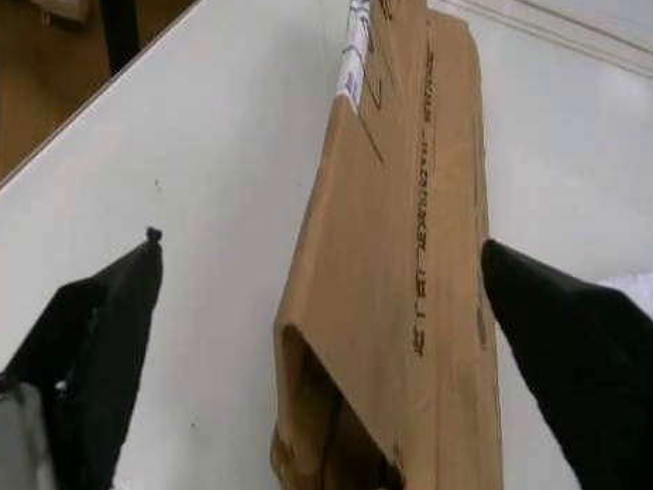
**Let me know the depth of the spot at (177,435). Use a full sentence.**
The spot at (177,435) lies at roughly 15.3 cm from the camera.

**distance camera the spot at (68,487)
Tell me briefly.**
The scene depth at the spot at (68,487) is 7.8 cm.

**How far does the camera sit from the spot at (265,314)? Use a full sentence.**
The range from the camera to the spot at (265,314) is 18.4 cm.

